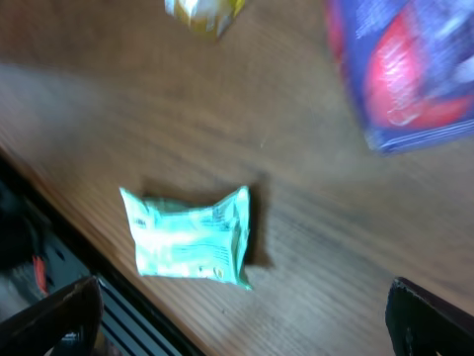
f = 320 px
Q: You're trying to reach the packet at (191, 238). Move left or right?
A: left
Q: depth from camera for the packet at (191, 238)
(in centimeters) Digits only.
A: 26.9
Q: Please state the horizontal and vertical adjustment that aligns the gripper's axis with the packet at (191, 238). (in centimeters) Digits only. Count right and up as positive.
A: [-4.4, -8.8]
